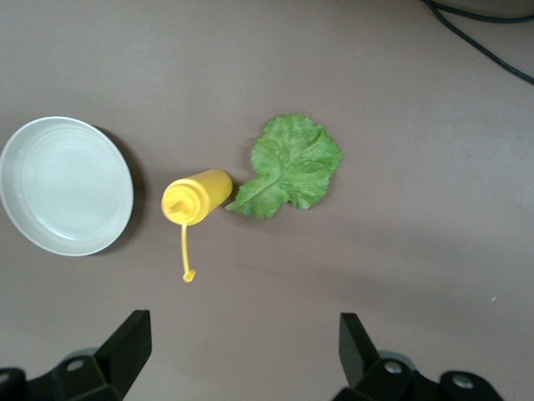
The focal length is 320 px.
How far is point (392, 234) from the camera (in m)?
0.448
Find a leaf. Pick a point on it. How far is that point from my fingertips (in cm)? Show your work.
Where the fingertips would meet: at (247, 319), depth ≈ 16.4 cm
Leaf: at (295, 158), depth ≈ 42.9 cm
Ahead = object depth - fingertip depth = 42.9 - 16.4 = 26.5 cm
Right of the fingertips ≈ 4.6 cm
Down from the fingertips ≈ -11.8 cm
Distance = √(ahead² + right² + down²) = √(26.5² + 4.6² + (-11.8)²) = 29.4 cm
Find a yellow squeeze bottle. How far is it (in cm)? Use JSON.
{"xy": [189, 198], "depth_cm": 30.7}
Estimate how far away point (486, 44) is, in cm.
39.5
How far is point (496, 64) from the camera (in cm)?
39.8
